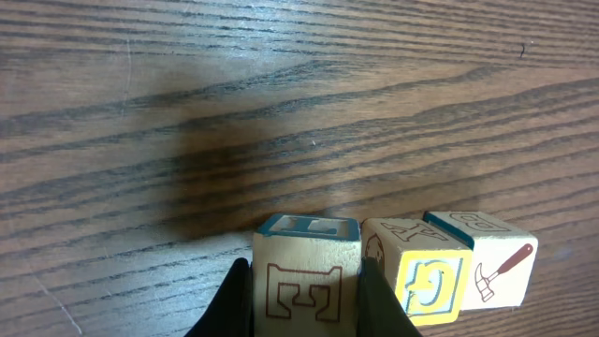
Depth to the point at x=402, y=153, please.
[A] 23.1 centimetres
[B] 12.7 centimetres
[B]

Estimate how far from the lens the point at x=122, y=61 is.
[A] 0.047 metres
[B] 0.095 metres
[B]

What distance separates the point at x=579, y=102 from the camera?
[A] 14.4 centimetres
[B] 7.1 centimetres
[A]

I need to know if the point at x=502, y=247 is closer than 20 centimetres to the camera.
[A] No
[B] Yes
[B]

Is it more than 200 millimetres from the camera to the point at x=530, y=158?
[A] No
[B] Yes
[A]

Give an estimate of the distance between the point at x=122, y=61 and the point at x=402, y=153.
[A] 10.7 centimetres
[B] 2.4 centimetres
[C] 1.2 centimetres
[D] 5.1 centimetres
[A]

